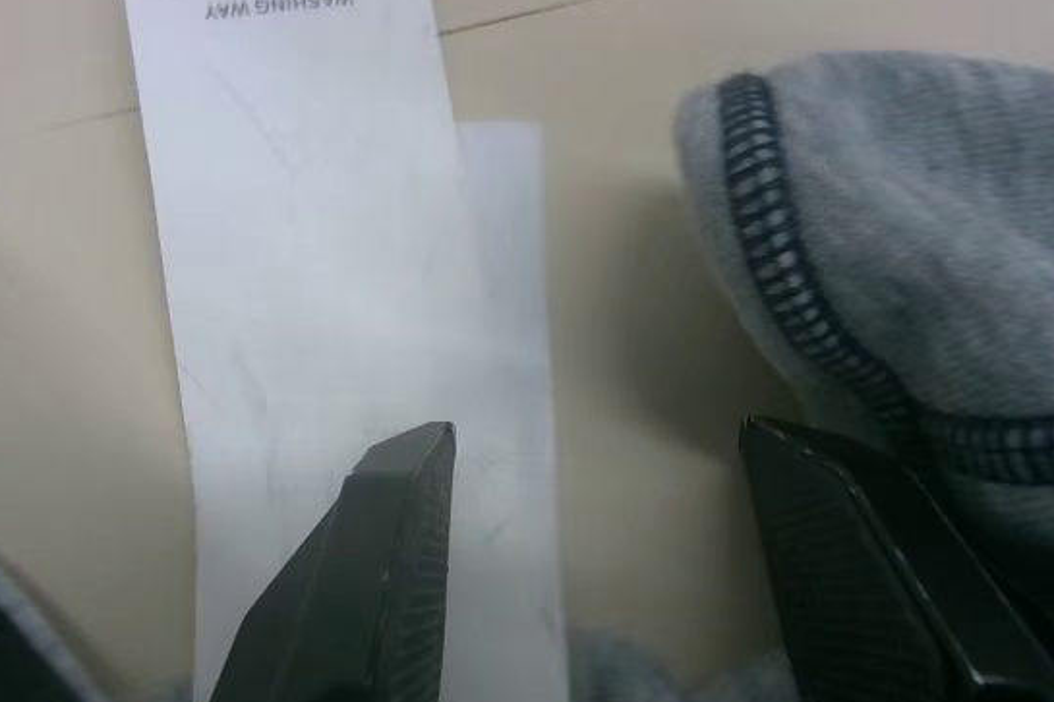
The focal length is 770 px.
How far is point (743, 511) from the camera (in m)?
0.099
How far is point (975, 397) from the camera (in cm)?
7.0
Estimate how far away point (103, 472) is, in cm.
10.0
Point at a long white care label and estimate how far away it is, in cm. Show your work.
Pixel: (310, 254)
Endpoints: (182, 407), (550, 371)
Span in pixels = sqrt((550 - 182)**2 + (407 - 371)**2) = 370 px
Real span ~ 5.0 cm
Distance from the camera = focal length * real span / span in pixels = 770 * 5.0 / 370 = 10.4 cm
